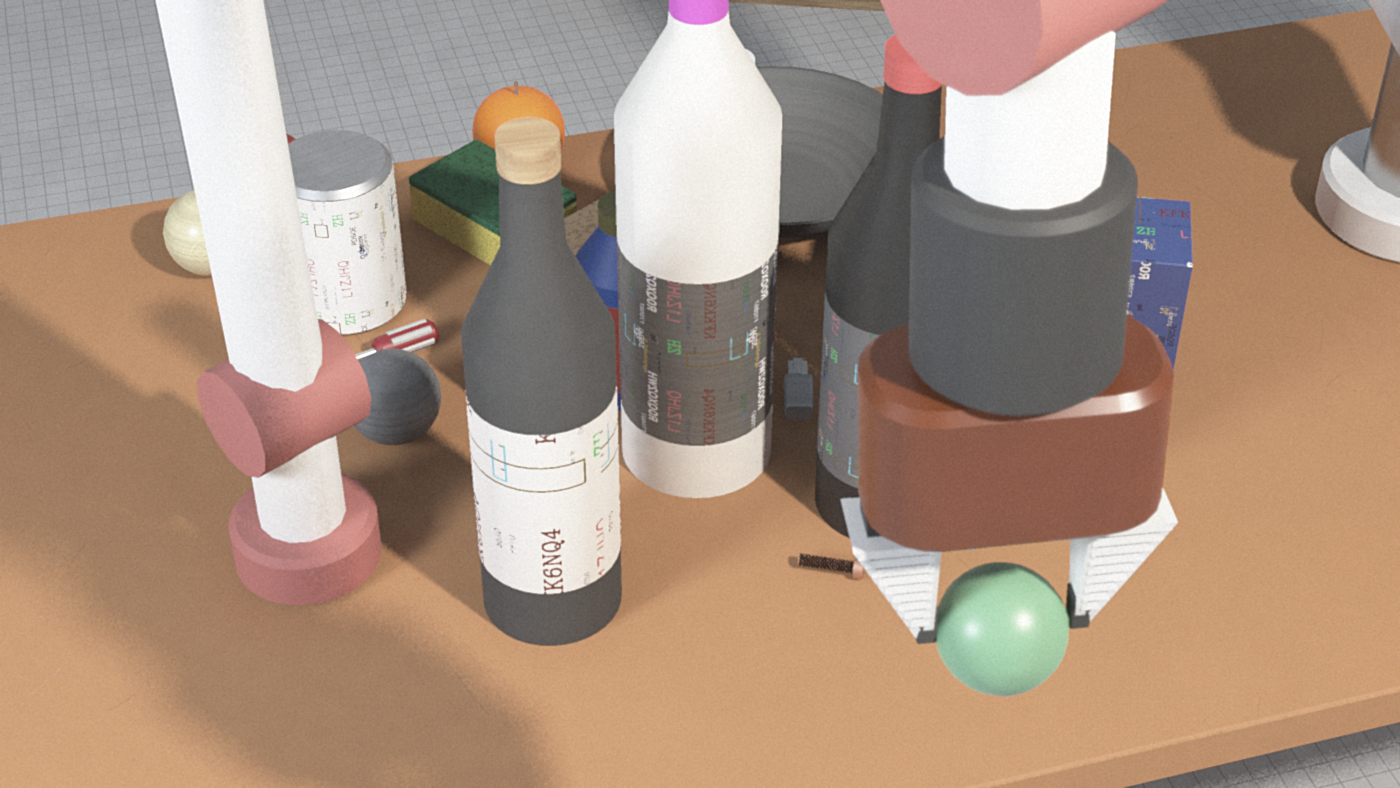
greater camera distance (the can located at column 350, row 228, point column 699, row 197) - the can located at column 350, row 228
closer to camera (point column 396, row 156 vs the bolt located at column 832, row 564) - the bolt located at column 832, row 564
far object the bottle located at column 542, row 412 vs point column 409, row 187 - point column 409, row 187
point column 1171, row 351 observed depth - 1.33 meters
true distance the bottle located at column 542, row 412 to the can located at column 350, row 228 - 0.31 meters
